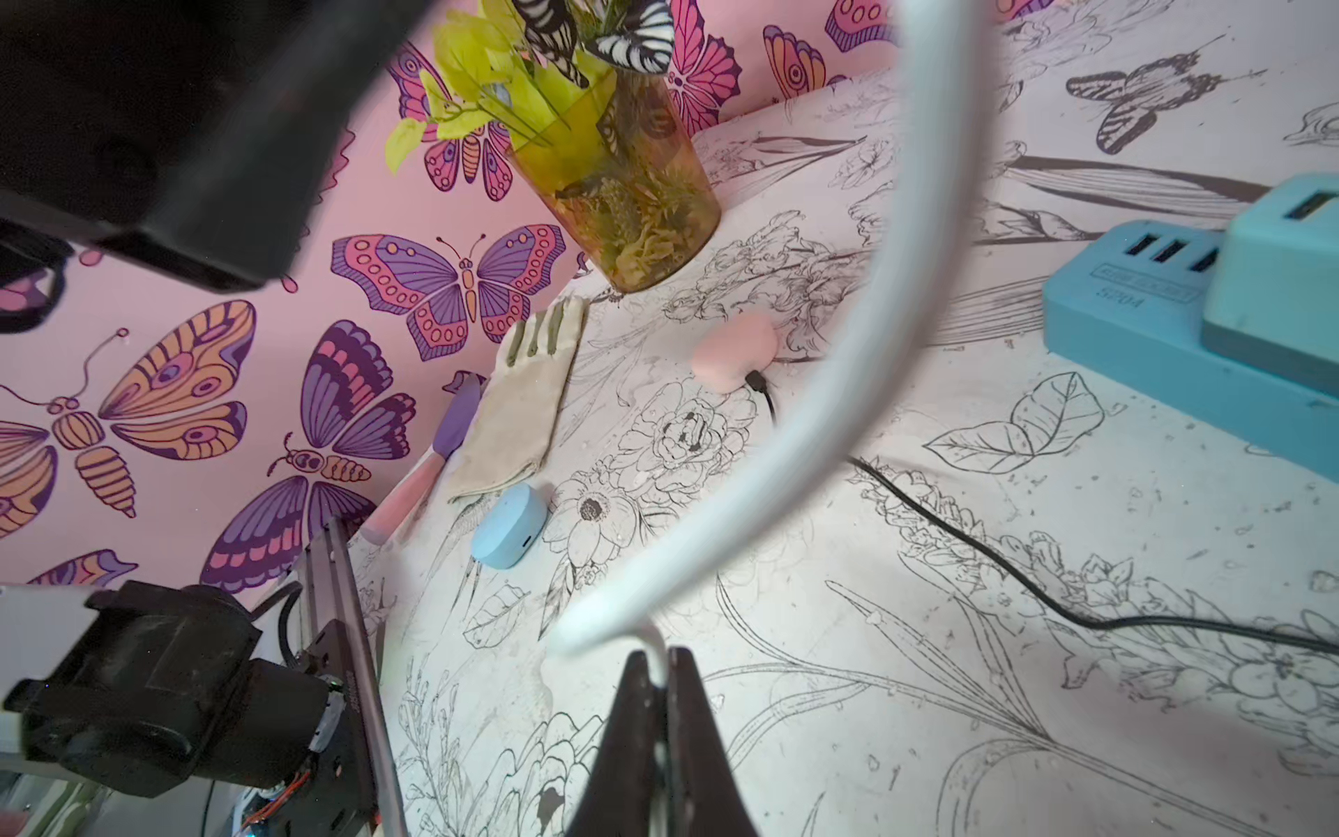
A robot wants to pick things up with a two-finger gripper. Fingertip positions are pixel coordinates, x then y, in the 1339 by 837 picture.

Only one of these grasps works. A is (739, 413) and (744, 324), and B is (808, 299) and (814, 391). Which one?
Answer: A

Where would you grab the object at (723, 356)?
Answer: [[693, 398], [791, 329]]

